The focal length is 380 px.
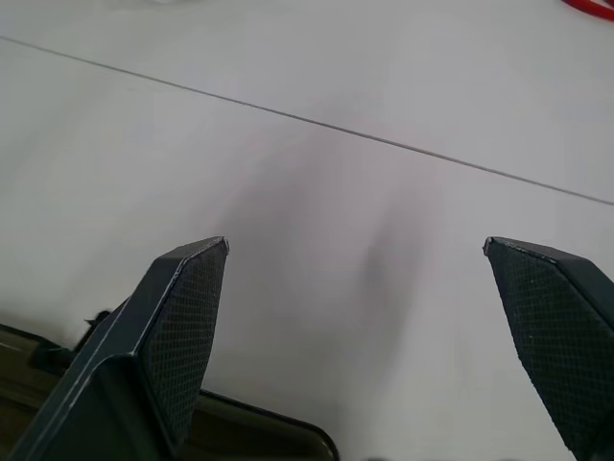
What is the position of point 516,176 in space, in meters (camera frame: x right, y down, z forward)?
(0.123, -0.031, 0.216)

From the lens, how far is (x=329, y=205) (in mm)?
201

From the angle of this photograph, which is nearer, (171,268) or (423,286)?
(171,268)

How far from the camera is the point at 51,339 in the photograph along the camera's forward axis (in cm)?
16.1

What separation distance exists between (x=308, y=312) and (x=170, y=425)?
0.104 meters

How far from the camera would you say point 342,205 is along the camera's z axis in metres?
0.201

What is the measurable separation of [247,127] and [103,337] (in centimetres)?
19.2

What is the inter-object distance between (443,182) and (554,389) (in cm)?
15.4

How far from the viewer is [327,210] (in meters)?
0.199

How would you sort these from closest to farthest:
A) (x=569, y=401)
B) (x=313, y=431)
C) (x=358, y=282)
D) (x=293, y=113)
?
(x=569, y=401) → (x=313, y=431) → (x=358, y=282) → (x=293, y=113)

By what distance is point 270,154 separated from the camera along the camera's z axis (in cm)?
22.1

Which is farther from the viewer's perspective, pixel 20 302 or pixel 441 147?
pixel 441 147

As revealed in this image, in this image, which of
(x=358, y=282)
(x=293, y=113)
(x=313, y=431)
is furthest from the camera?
(x=293, y=113)

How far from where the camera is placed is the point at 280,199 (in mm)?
203

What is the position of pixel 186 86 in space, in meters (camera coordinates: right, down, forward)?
(-0.078, -0.097, 0.254)

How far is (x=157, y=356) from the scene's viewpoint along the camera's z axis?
0.061 metres

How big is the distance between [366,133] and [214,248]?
16.5cm

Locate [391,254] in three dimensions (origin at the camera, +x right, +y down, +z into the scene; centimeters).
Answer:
(4.3, 1.2, 18.4)

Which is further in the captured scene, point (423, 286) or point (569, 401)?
point (423, 286)

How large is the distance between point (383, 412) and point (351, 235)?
0.082m

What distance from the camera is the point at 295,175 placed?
8.37 inches

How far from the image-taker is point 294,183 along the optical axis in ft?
0.687

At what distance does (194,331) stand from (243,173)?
14.7cm
